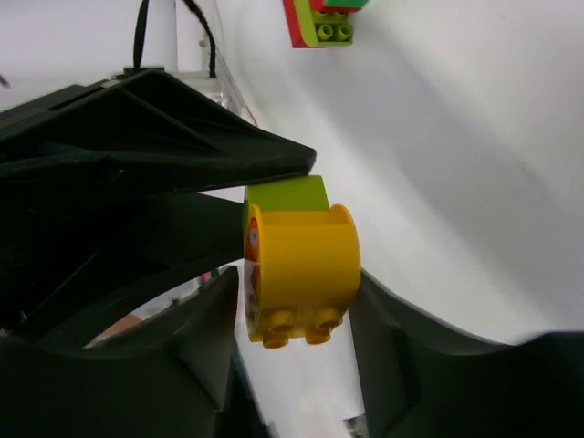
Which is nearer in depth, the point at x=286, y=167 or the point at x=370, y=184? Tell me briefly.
Looks like the point at x=286, y=167.
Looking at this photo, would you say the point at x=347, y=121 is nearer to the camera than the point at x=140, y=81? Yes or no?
No
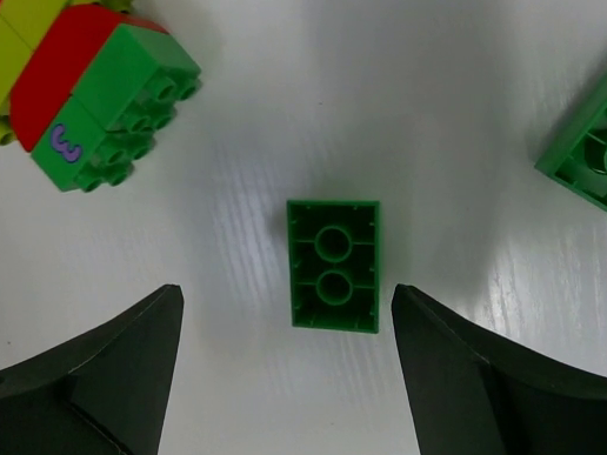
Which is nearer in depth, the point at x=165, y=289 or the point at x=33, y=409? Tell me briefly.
Looks like the point at x=33, y=409.
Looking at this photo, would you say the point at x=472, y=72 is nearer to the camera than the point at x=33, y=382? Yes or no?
No
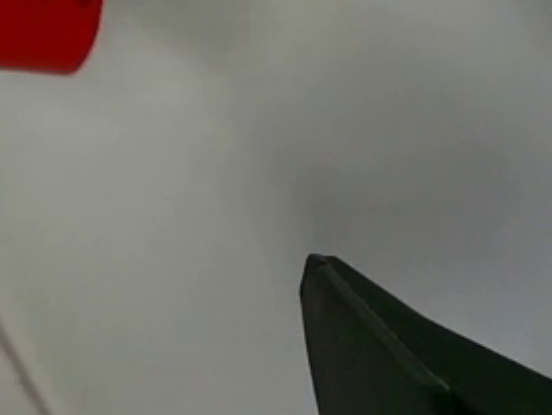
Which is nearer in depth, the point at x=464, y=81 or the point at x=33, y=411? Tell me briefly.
Looks like the point at x=464, y=81.
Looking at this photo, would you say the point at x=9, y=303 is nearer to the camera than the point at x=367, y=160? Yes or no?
No
